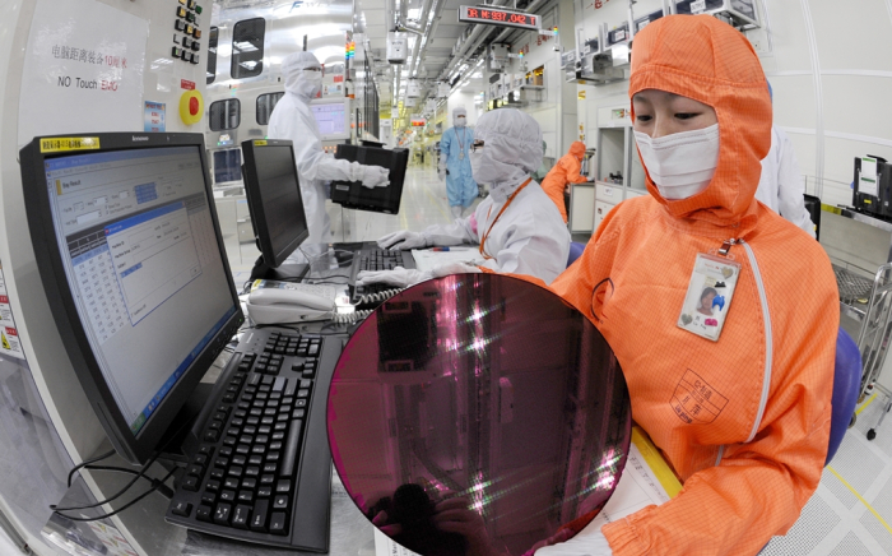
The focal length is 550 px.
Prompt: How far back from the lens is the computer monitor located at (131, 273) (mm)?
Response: roughly 593mm

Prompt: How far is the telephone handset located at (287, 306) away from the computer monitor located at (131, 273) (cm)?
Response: roughly 48.6cm

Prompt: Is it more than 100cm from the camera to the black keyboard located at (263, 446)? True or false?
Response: false

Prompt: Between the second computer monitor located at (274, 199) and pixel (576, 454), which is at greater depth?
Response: the second computer monitor located at (274, 199)

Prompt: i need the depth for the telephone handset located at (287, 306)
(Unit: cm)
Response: roughly 107.4cm

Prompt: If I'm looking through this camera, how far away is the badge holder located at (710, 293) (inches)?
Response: roughly 26.3in

